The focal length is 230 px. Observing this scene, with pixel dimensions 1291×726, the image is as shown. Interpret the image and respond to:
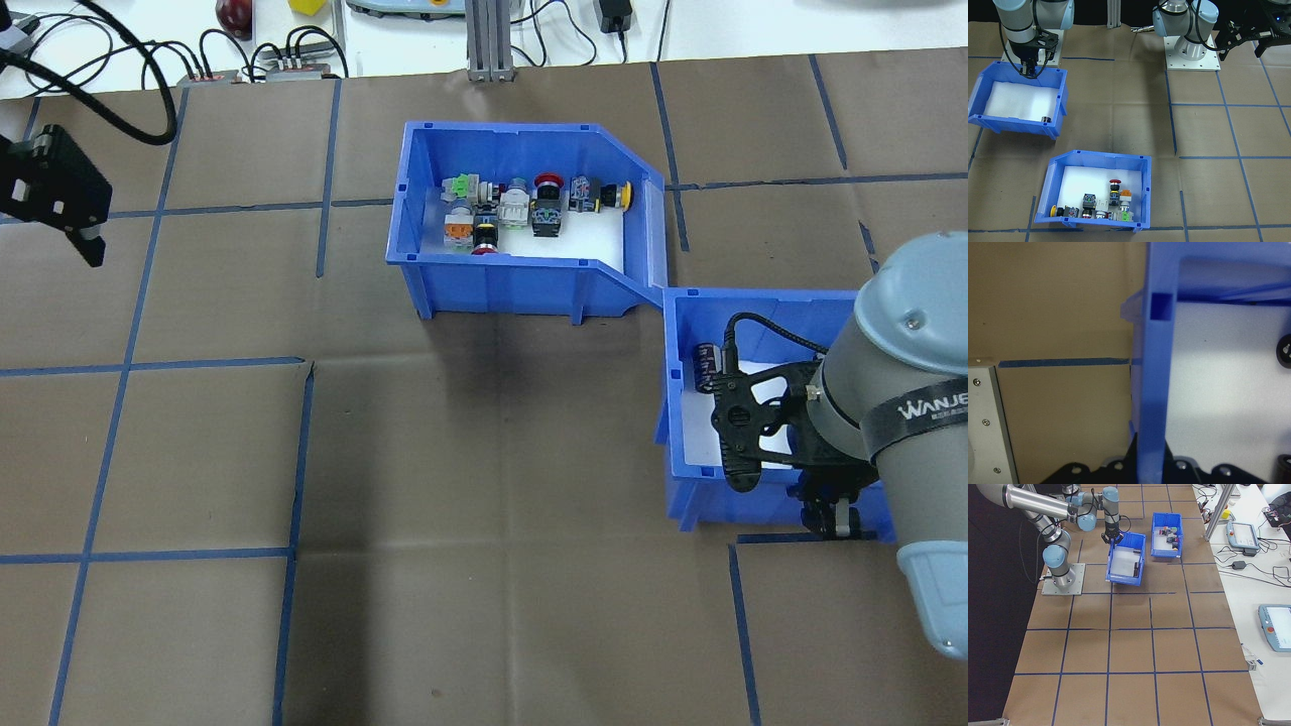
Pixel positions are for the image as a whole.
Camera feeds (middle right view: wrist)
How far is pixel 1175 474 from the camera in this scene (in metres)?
0.106

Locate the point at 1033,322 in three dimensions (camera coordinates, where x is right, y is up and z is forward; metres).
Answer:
(-0.129, 0.052, 0.306)

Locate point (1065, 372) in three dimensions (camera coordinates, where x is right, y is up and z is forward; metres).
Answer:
(-0.090, -0.013, 0.322)

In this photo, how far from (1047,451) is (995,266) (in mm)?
266

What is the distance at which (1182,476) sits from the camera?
0.342 feet

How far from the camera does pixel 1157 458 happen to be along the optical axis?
111mm

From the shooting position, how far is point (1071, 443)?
35.0 centimetres

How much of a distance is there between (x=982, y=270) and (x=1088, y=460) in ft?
0.978

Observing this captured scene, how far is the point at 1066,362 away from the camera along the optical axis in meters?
0.318

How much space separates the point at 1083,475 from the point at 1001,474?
1.090ft

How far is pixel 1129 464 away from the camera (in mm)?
114

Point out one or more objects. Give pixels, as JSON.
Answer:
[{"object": "blue wall", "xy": [1154, 393]}]

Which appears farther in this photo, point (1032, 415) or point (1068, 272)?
point (1032, 415)

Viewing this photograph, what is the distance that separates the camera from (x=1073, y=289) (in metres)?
0.294

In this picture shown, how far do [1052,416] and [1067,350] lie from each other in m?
0.103

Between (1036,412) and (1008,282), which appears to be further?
(1036,412)

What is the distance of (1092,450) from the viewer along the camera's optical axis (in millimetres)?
352
